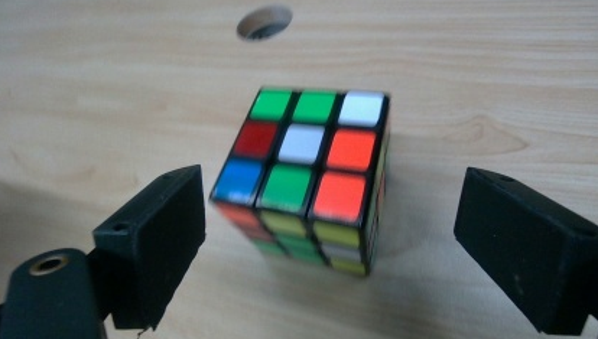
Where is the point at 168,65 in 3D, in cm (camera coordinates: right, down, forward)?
(-11.0, -8.7, 26.2)

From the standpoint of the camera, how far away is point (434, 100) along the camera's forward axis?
0.593 feet

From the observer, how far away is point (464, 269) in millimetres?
130

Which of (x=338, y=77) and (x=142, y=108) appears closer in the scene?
(x=338, y=77)

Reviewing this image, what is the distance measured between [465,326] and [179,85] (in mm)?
236

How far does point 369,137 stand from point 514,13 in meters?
0.177

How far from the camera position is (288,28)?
252 millimetres

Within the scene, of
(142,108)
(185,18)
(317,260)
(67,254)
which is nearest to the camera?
(67,254)

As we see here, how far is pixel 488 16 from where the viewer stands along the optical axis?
0.683 feet

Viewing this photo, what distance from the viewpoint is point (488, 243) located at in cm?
8.3

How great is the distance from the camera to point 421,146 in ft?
0.546

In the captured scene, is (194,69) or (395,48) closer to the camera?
(395,48)

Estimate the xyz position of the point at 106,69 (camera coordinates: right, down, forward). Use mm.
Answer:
(-175, -91, 282)

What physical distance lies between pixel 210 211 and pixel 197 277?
3.6cm

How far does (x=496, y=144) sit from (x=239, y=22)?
0.224 meters

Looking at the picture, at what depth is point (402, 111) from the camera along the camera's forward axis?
18.1cm

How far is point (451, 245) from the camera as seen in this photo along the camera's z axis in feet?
0.447

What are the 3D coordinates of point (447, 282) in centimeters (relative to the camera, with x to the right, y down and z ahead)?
(6.1, 4.7, 12.9)

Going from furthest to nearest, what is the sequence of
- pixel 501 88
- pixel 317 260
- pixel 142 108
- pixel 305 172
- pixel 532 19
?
pixel 142 108
pixel 532 19
pixel 501 88
pixel 317 260
pixel 305 172

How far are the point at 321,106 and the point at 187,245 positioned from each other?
2.76 inches

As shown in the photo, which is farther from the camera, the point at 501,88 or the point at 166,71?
the point at 166,71

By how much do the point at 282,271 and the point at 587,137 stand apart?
15.8cm

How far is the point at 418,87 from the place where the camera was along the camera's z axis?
0.189m
